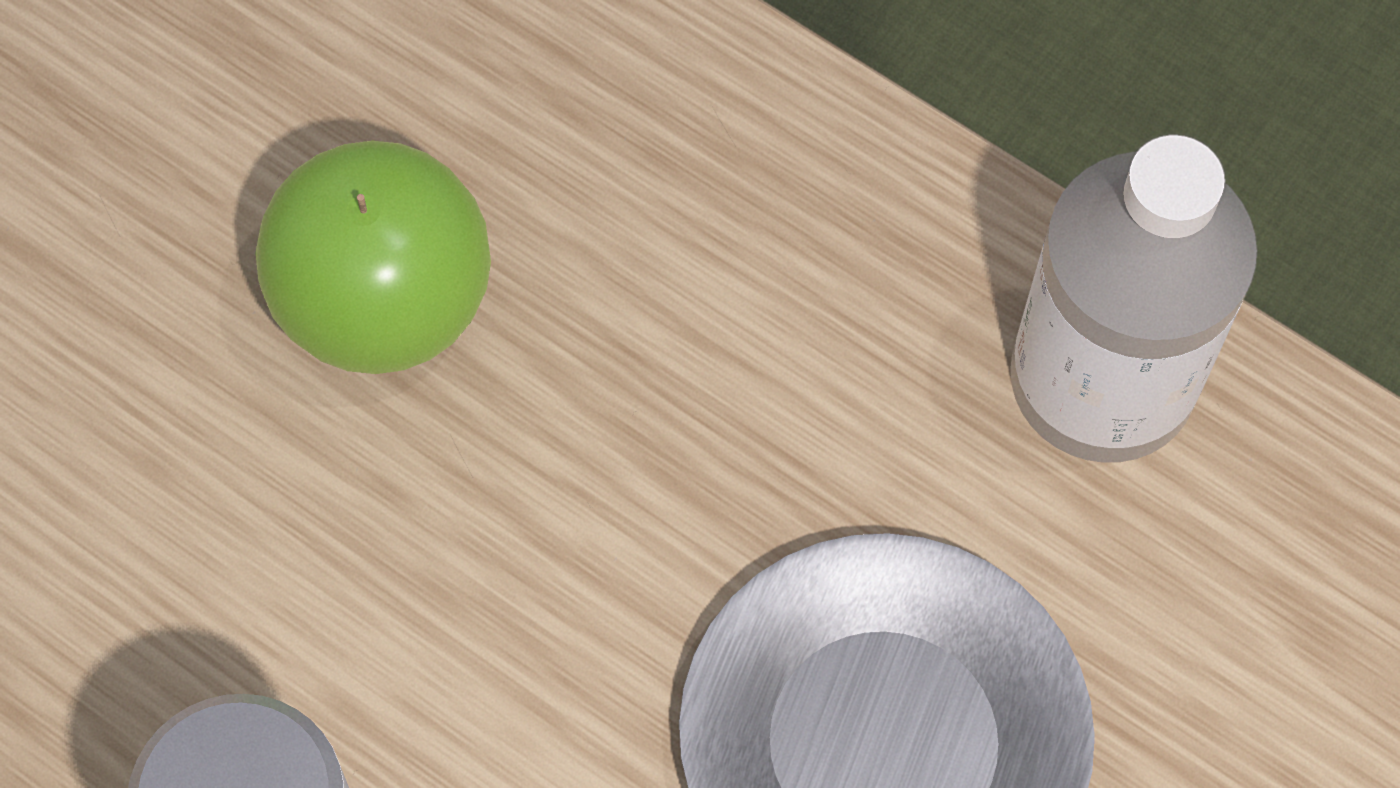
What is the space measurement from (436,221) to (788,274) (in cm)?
14.5

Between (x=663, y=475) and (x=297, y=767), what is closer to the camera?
(x=297, y=767)

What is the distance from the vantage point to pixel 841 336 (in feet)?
3.484

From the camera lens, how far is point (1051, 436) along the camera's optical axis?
104.1cm

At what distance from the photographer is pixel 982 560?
3.313 ft

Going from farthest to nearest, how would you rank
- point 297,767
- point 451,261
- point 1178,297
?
1. point 451,261
2. point 1178,297
3. point 297,767

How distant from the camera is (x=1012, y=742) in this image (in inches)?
39.26

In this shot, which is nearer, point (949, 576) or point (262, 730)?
point (262, 730)

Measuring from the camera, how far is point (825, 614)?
1.011 m

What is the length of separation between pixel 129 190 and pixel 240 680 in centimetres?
19.9

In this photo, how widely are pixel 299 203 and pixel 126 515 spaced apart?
0.133m

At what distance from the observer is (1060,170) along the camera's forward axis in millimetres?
2131

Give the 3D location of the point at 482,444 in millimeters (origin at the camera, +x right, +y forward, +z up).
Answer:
(-79, 1044, -18)

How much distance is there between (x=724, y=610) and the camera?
1.002m

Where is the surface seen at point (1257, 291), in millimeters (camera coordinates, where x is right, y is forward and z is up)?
(407, 2095, 75)

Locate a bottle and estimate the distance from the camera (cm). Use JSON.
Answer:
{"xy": [1132, 301], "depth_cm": 93.3}

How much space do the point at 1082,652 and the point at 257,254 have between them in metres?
0.325

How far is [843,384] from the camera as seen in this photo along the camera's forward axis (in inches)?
41.52
